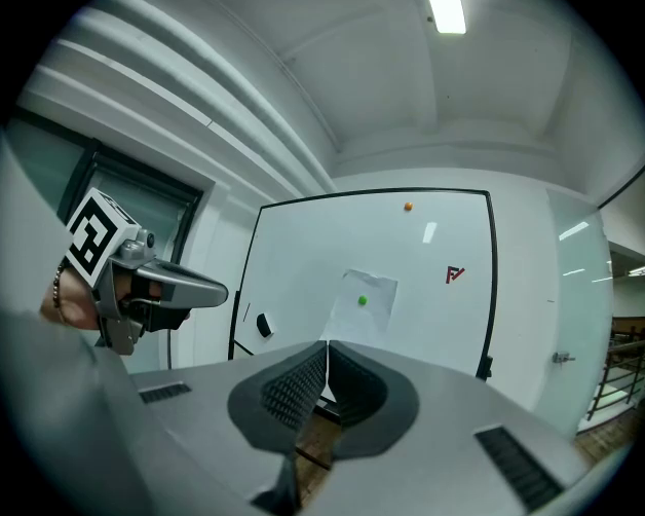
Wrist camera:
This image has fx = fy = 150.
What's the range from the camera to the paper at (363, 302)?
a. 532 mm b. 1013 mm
a
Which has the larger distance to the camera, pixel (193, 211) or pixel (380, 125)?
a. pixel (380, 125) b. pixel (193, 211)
a
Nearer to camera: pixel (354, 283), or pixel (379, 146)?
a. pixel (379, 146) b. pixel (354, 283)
b
